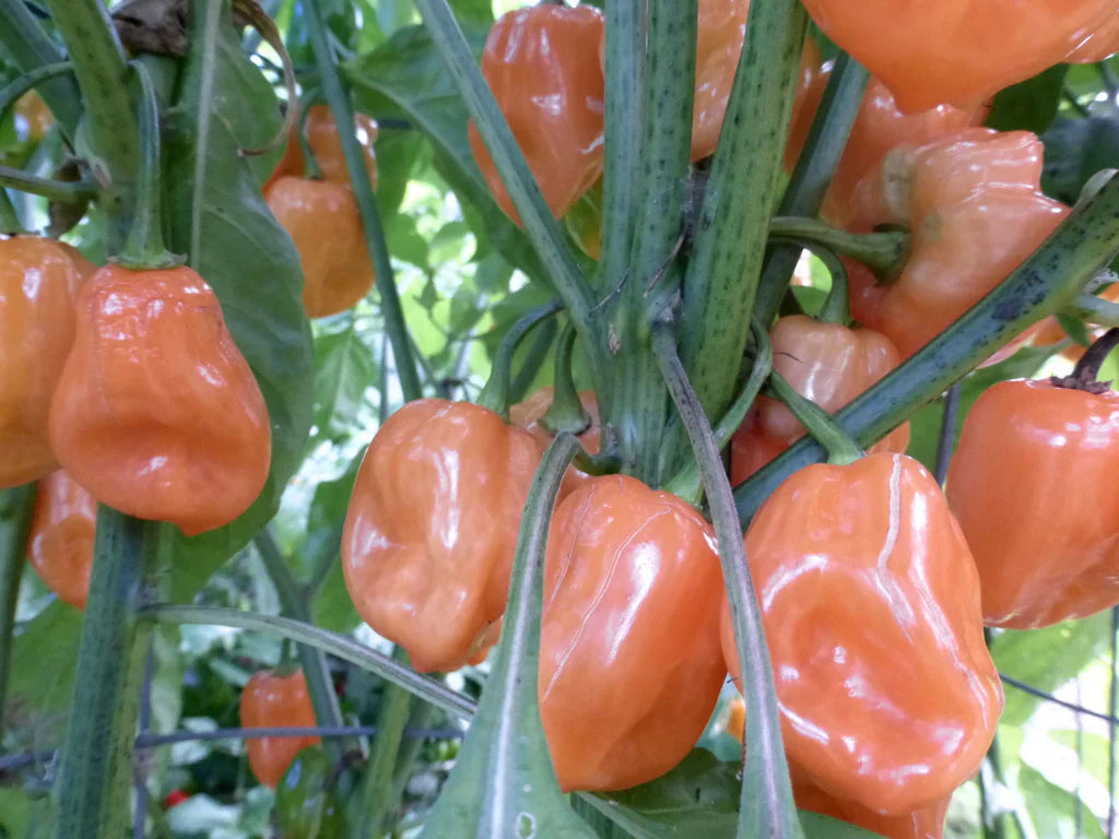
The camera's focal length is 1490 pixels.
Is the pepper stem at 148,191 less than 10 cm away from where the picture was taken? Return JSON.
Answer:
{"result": false}
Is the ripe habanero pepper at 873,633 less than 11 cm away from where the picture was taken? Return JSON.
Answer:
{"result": false}
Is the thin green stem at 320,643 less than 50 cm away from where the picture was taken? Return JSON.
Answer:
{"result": true}
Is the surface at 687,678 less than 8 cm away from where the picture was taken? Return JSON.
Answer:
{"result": false}
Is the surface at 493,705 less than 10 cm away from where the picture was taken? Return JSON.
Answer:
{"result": false}
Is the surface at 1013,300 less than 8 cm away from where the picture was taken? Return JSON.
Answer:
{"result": false}
